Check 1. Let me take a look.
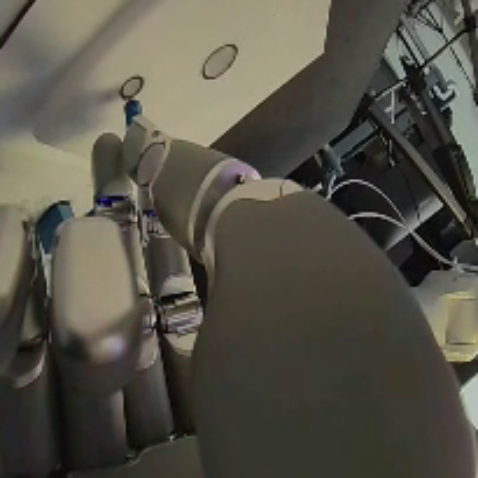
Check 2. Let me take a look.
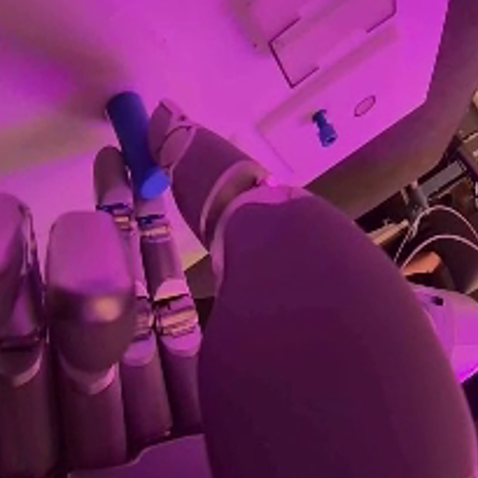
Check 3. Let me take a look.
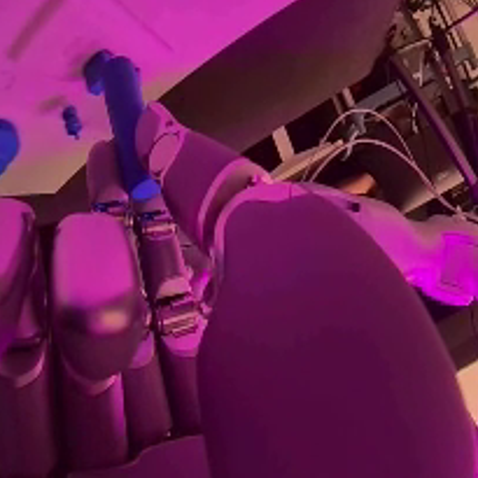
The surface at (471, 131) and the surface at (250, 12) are 0.622 m apart.
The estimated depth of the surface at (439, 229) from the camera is 0.421 m.
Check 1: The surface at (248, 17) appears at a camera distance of 0.146 m.
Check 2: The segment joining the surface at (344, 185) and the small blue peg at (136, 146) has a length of 0.372 m.
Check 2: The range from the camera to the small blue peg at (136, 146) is 0.122 m.
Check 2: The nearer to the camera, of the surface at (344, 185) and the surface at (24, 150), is the surface at (24, 150).
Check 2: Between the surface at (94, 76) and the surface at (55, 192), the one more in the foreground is the surface at (94, 76).
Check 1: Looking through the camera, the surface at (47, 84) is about 0.103 m away.
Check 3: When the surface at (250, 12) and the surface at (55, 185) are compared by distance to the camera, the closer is the surface at (250, 12).
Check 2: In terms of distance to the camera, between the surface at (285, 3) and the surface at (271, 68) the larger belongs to the surface at (271, 68).
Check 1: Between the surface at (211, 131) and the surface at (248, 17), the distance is 0.101 m.
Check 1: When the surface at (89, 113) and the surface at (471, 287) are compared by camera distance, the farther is the surface at (471, 287).
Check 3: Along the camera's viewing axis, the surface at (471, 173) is 0.598 m out.
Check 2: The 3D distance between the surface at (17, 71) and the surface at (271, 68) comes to 0.132 m.
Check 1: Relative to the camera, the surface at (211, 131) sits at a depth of 0.240 m.
